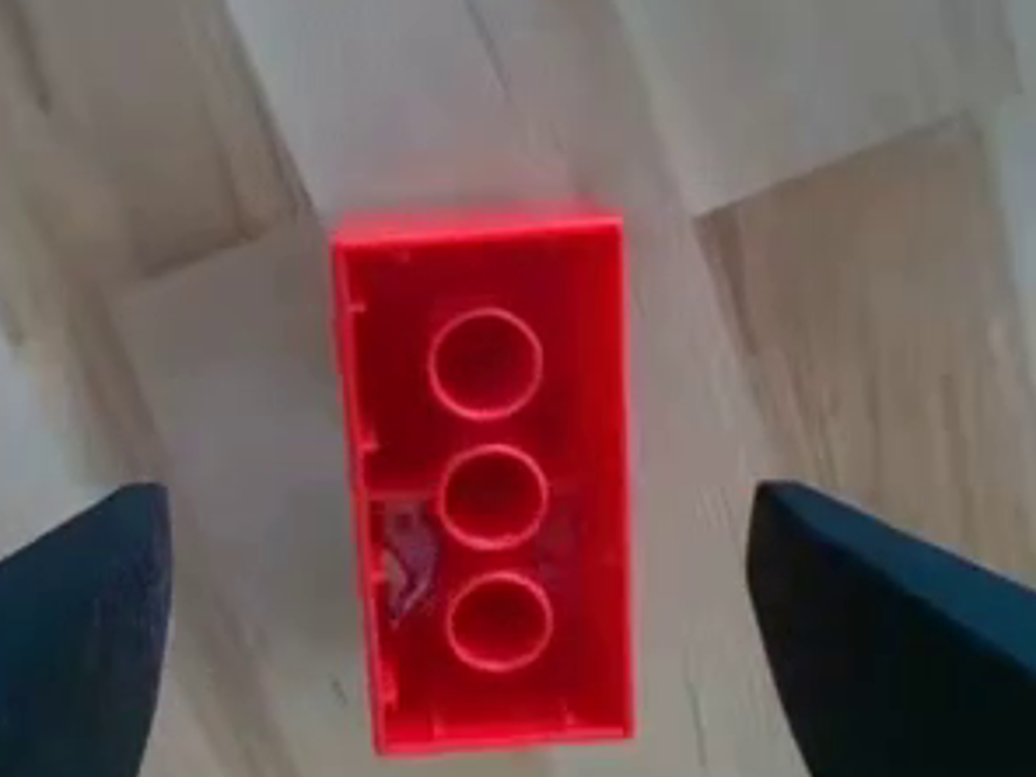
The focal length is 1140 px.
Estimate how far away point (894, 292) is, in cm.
14.9
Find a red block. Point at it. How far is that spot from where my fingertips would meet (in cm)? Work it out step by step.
Where the fingertips would meet: at (477, 529), depth ≈ 10.9 cm
Red block: at (477, 295), depth ≈ 12.7 cm
Ahead = object depth - fingertip depth = 12.7 - 10.9 = 1.8 cm
Right of the fingertips ≈ 0.2 cm
Down from the fingertips ≈ -2.3 cm
Straight-line distance = √(ahead² + right² + down²) = √(1.8² + 0.2² + (-2.3)²) = 2.9 cm
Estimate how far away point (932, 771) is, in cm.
7.7
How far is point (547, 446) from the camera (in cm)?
13.2
